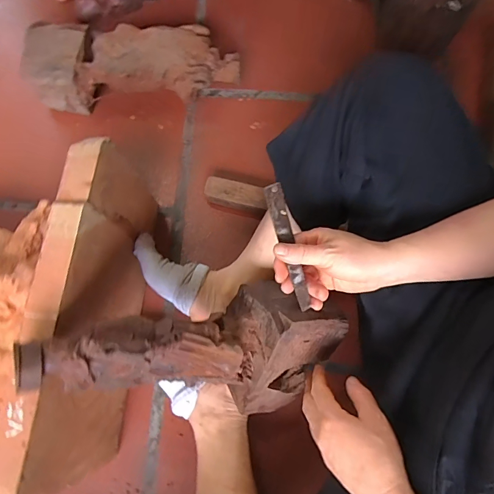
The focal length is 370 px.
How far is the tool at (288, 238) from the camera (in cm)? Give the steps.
Opposite edges: (270, 184), (304, 311)
Real size parallel to the image plane: about 14.5 cm
Size in the image = sqrt((304 - 270)^2 + (311 - 184)^2) = 131 px
Depth = focal length * real size / size in the image = 370 * 14.5 / 131 = 41.0 cm
